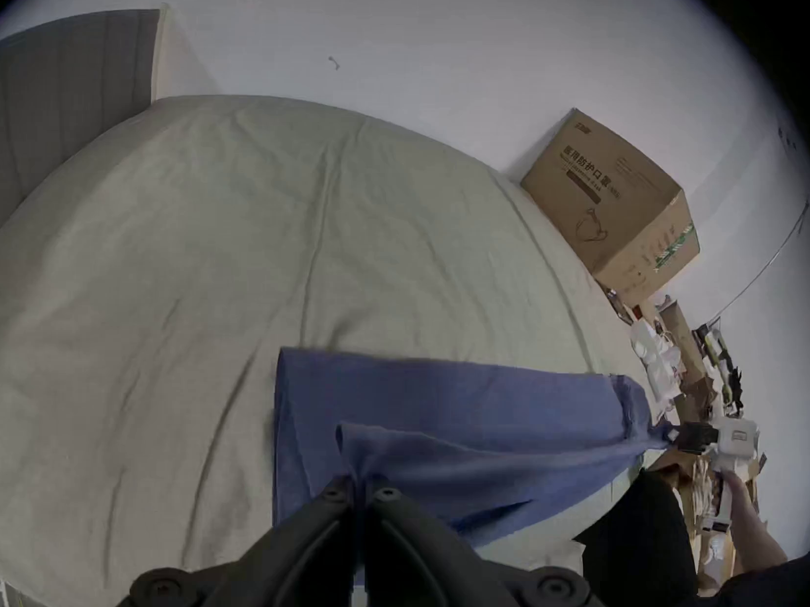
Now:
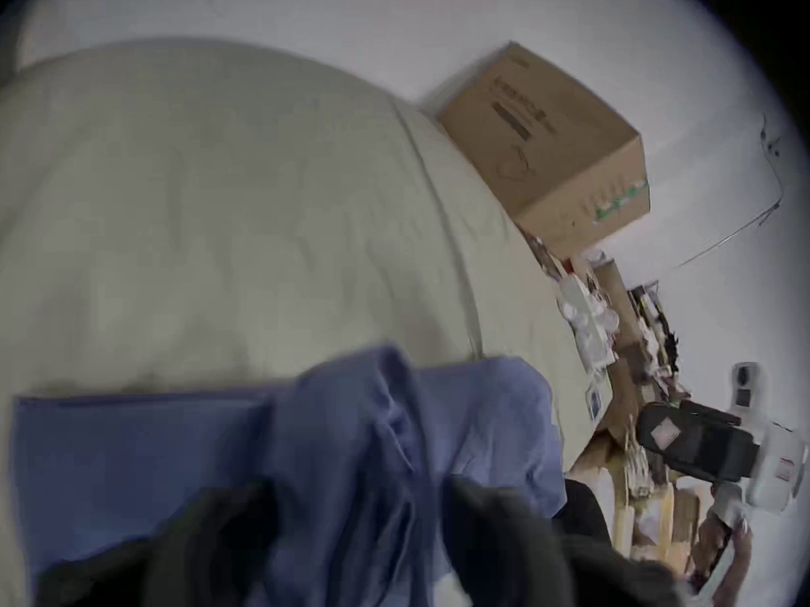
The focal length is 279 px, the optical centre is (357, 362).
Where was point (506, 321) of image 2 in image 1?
[600, 358]
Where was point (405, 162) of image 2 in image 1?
[526, 243]
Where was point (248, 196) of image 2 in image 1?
[474, 279]
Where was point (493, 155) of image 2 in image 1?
[572, 220]
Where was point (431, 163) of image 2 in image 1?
[537, 239]
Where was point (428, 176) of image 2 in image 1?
[540, 253]
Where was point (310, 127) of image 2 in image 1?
[472, 221]
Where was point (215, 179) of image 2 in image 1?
[454, 264]
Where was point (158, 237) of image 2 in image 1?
[448, 299]
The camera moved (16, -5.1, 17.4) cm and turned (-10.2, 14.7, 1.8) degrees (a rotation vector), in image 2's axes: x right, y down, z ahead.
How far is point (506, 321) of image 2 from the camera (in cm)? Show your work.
Same point in image 1: (600, 358)
Lens distortion: too large to triangulate
Depth ~ 35.4 cm
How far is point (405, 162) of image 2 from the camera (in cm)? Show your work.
Same point in image 1: (526, 243)
Lens distortion: too large to triangulate
Depth ~ 38.4 cm
